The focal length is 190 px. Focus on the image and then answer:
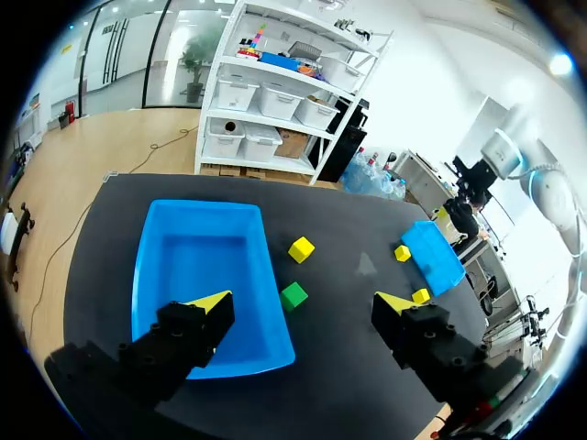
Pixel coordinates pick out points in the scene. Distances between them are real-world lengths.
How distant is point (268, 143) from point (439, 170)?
2.725m

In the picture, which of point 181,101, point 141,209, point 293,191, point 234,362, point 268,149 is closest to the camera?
point 234,362

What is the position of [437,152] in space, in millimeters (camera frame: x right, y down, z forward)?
(2393, -1265, 2628)

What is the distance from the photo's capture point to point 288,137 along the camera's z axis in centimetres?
162.0

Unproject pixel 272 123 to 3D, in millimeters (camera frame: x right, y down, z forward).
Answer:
(-223, -758, 1301)

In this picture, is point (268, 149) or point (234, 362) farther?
point (268, 149)

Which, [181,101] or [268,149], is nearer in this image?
[268,149]

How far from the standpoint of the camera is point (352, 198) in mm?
580

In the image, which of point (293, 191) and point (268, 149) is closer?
point (293, 191)

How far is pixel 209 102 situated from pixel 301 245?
4.188 feet

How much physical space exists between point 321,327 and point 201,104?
3057mm

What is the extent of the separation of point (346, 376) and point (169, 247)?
13.54 inches

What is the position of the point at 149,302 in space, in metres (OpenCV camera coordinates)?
(-0.192, 0.098, 0.171)

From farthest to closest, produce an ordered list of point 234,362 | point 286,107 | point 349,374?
point 286,107
point 349,374
point 234,362

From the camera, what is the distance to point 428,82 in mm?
1658

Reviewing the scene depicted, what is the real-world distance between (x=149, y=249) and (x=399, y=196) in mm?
2066

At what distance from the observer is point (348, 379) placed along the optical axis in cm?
22.0

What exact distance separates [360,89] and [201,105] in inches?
88.59

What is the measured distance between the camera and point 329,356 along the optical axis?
24.3 centimetres

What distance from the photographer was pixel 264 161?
1.579 meters

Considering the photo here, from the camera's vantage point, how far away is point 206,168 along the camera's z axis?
1432 millimetres

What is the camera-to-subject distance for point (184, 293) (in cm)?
22.1

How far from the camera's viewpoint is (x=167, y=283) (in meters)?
0.216
